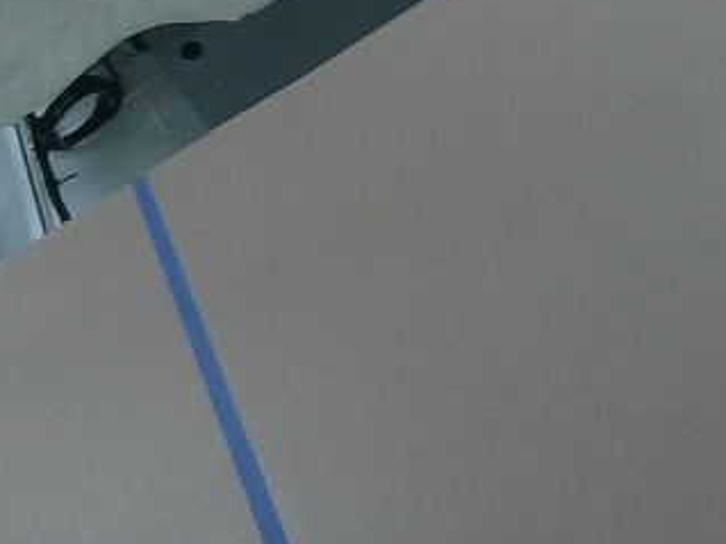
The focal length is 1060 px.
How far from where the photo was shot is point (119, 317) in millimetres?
578

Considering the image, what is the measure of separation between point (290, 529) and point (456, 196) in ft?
0.595

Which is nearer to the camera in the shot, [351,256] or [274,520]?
[274,520]

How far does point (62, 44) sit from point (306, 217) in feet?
2.419

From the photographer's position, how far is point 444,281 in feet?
1.666

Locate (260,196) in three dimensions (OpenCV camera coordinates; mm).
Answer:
(-57, -42, 590)

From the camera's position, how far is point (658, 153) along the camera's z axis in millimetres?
502

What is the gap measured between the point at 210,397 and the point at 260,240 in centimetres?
9.4

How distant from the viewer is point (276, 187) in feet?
1.935

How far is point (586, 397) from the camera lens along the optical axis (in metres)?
0.446

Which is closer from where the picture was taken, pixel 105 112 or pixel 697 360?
pixel 697 360

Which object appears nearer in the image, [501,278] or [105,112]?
[501,278]

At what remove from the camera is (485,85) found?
57.2cm

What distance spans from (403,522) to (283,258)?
0.167 metres

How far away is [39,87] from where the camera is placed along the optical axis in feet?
3.952

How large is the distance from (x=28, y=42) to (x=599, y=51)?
0.808 m

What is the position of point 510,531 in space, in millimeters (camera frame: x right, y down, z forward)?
(58, 101, 426)

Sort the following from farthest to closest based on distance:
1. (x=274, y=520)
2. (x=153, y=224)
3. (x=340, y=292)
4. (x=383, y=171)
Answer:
(x=153, y=224) > (x=383, y=171) > (x=340, y=292) > (x=274, y=520)

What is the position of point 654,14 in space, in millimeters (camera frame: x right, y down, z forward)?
(155, -137, 554)

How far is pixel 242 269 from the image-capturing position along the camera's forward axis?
563mm

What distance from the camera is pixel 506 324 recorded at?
0.481 meters

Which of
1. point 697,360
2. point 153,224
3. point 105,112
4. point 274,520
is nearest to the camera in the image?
point 697,360

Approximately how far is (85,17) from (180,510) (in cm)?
83.7
